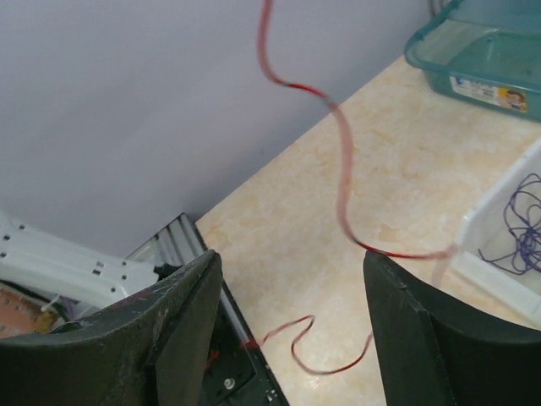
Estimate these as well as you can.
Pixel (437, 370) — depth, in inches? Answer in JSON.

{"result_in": 2.7}

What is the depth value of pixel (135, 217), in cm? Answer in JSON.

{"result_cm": 75.8}

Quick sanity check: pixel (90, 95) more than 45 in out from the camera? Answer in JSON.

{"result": false}

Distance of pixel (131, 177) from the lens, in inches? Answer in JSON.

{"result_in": 28.1}

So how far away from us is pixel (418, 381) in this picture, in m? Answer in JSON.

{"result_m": 0.080}

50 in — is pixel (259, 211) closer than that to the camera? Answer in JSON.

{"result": true}

